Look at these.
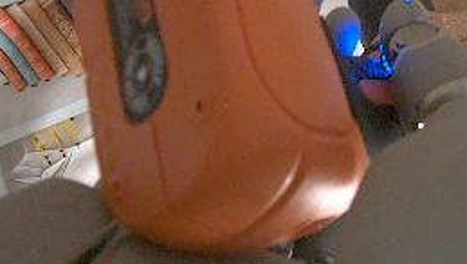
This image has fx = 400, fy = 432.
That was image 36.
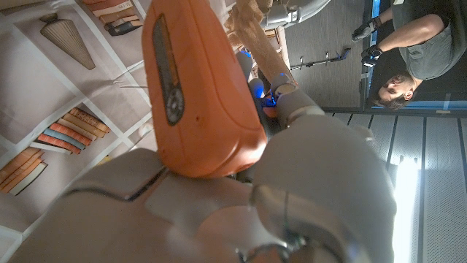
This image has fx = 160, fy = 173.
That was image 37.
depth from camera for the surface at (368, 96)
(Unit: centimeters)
177.7 cm
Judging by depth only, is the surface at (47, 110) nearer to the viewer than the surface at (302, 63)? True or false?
true
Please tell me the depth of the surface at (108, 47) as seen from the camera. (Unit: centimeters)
51.9 cm
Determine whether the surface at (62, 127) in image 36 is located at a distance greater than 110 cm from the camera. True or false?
false
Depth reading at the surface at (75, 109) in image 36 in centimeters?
62.9 cm
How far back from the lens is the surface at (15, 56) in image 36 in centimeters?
60.7 cm
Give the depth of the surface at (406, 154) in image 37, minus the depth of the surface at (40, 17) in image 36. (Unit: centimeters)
73.5 cm
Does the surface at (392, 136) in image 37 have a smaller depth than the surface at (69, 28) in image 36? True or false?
false
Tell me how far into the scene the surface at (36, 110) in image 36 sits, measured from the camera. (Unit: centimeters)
61.9 cm
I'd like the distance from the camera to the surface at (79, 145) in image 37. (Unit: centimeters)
50.9 cm
